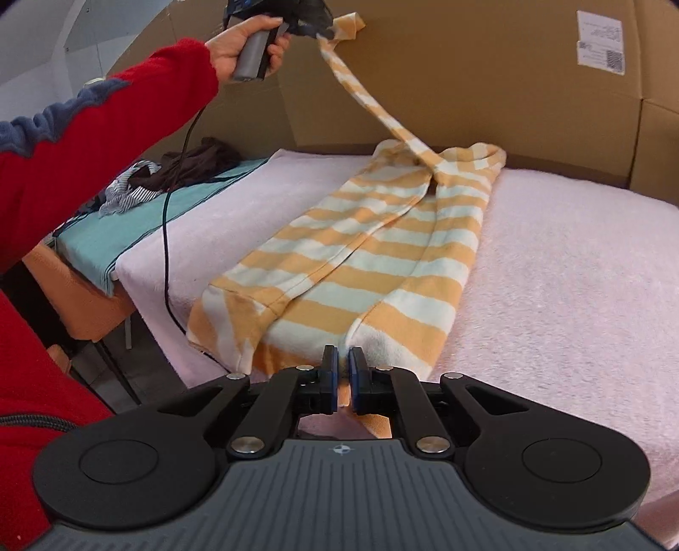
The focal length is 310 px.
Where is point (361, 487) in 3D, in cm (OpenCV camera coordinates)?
(0.3, 3.4, 4.1)

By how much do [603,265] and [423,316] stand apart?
0.189m

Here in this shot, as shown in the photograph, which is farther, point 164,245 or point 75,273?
point 75,273

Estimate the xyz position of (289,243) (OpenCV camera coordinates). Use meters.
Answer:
(-0.050, -0.027, 0.305)

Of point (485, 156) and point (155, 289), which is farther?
point (485, 156)

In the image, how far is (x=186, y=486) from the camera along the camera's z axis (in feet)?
0.126

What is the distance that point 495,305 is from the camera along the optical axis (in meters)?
0.202

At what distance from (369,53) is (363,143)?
0.573 ft

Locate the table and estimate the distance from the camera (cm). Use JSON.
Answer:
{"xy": [573, 275], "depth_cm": 20.8}

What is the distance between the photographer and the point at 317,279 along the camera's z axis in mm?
254

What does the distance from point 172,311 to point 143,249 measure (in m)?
0.158

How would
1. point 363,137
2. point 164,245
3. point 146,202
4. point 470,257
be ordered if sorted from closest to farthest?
point 470,257
point 164,245
point 363,137
point 146,202

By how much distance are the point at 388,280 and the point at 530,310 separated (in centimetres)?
11.0

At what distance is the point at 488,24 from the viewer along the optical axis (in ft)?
1.011

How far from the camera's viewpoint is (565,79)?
0.298 metres

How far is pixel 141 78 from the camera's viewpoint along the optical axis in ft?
0.677

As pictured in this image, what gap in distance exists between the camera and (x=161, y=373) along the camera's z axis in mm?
970

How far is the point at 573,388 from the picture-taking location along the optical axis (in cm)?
13.5

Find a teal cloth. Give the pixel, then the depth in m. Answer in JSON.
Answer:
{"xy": [127, 228], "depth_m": 0.524}
